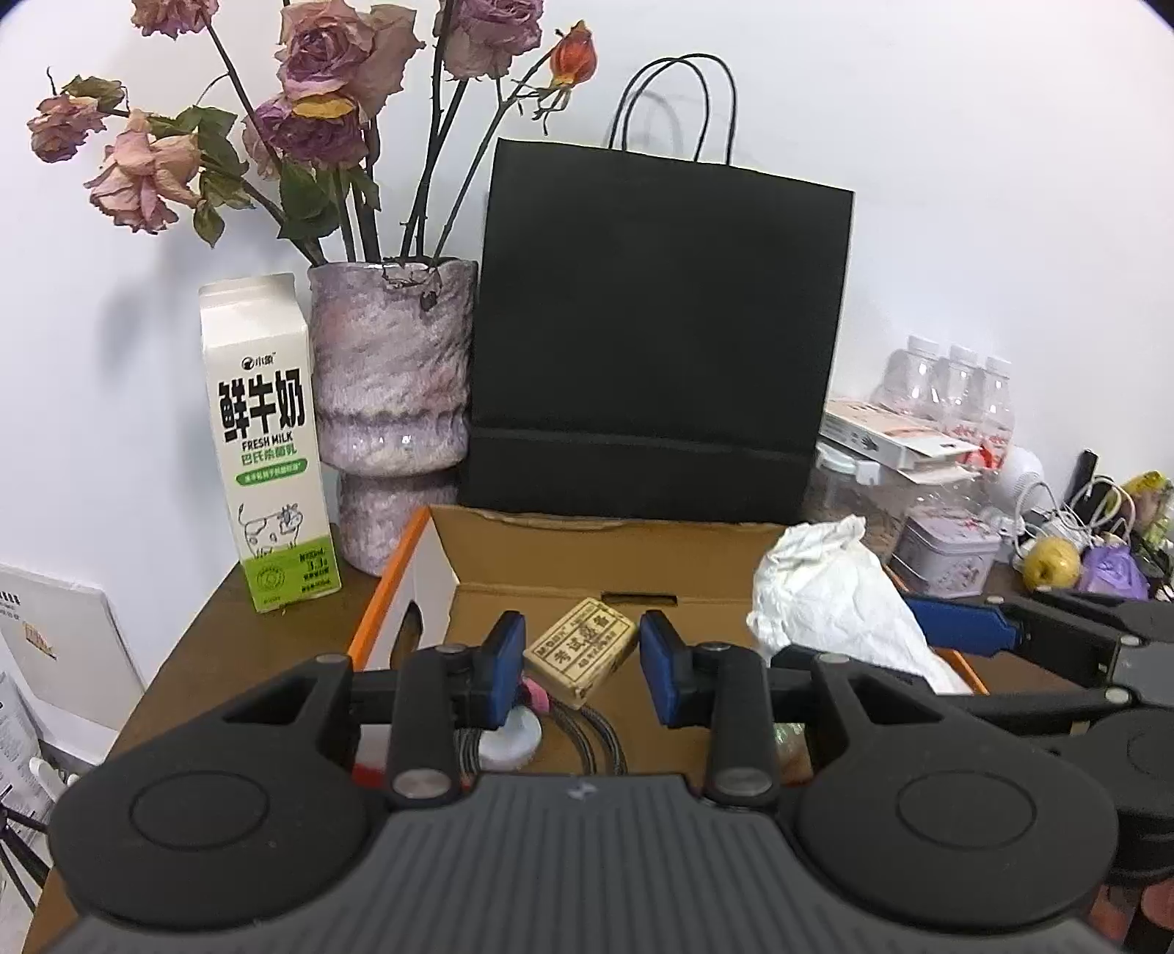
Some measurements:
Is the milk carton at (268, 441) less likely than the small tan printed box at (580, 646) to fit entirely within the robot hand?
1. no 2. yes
2
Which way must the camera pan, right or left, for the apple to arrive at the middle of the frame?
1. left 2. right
2
